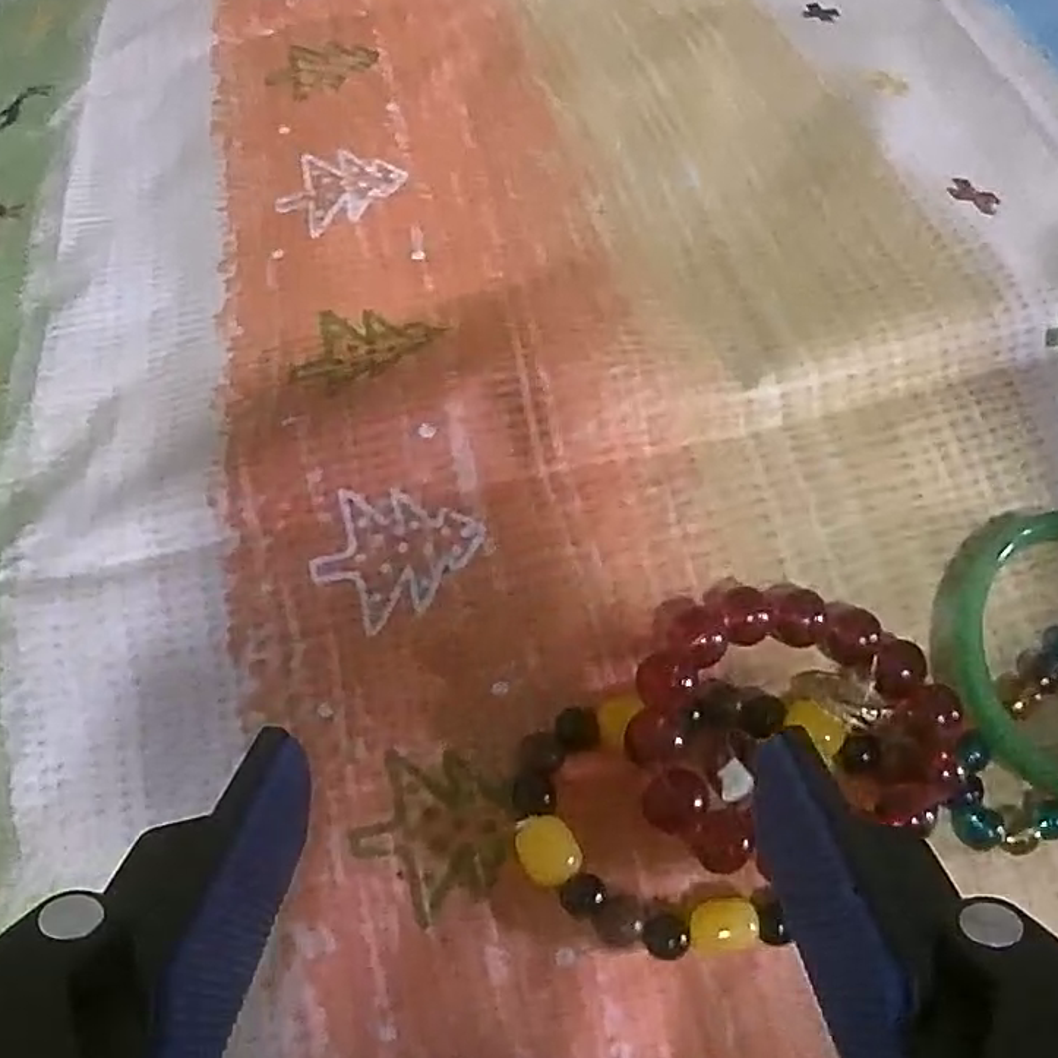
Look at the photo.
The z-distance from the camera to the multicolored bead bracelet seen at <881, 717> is 0.18 m.
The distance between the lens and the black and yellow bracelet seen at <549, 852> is 0.17 m.
